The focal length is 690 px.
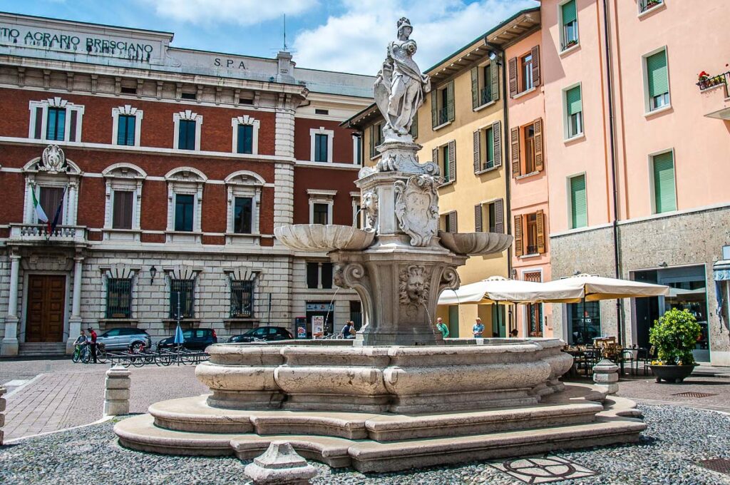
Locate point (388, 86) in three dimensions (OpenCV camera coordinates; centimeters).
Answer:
(35, -236, 1044)

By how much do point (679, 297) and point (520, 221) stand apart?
754 centimetres

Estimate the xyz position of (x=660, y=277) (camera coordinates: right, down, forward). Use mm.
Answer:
(8218, 962, 19172)

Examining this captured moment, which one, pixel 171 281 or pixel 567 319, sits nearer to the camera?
pixel 567 319

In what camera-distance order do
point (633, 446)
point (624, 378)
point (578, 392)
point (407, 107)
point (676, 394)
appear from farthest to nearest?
1. point (624, 378)
2. point (676, 394)
3. point (407, 107)
4. point (578, 392)
5. point (633, 446)

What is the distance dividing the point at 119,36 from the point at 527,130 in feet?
72.4

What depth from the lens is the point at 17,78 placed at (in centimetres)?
3372

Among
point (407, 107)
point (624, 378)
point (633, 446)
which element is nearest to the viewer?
point (633, 446)

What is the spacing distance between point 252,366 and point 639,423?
4.07 meters

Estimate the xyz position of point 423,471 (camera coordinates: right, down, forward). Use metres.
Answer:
(0.50, 1.96, 5.90)

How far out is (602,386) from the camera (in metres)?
9.34

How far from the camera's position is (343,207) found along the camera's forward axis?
130 ft

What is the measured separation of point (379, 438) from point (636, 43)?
1769 cm

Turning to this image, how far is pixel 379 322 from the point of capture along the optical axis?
31.4 ft

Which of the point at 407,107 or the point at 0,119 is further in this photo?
the point at 0,119

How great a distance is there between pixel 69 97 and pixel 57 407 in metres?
25.8

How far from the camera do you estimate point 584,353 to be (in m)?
15.6

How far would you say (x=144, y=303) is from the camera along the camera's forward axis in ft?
112

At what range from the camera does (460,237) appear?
10.1 meters

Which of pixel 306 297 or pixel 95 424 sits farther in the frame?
pixel 306 297

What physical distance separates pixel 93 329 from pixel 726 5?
28.8 metres

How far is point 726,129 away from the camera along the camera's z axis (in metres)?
17.3

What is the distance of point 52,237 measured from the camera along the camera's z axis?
32688 mm
